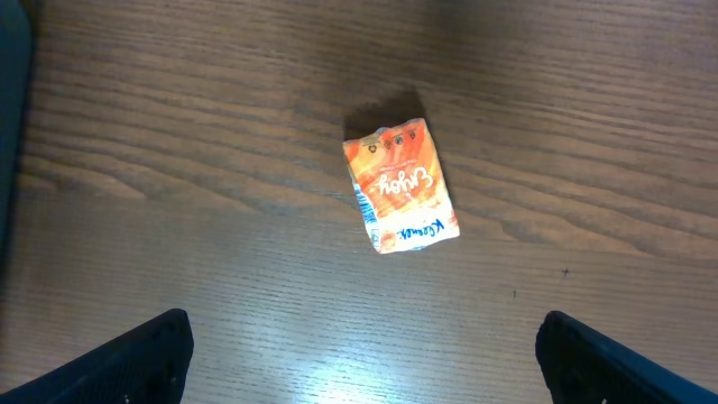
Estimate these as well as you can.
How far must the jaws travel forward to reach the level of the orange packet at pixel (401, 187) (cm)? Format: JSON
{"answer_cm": 12}
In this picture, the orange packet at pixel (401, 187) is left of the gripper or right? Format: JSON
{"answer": "right"}
